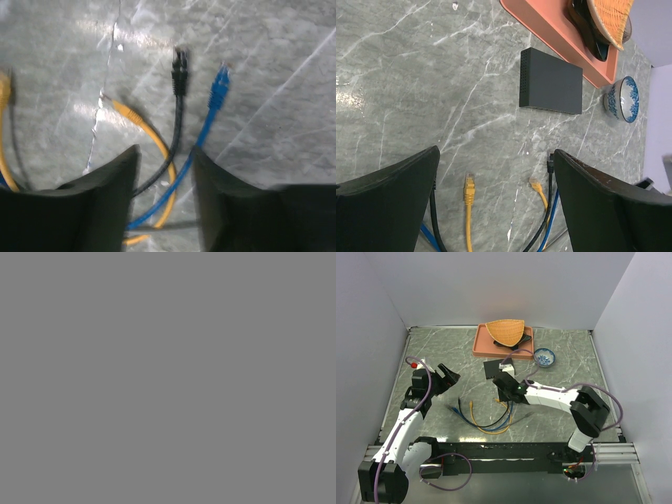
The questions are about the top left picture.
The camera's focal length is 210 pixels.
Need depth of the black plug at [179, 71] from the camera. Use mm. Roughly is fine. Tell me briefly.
Close to 181 millimetres.
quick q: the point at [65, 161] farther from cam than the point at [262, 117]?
Yes
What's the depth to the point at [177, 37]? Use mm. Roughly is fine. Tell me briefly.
Maybe 186 millimetres.
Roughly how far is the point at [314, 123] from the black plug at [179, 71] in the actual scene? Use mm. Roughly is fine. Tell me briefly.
My estimate is 133 millimetres.
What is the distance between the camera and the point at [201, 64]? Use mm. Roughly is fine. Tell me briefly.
Estimated at 188 millimetres.
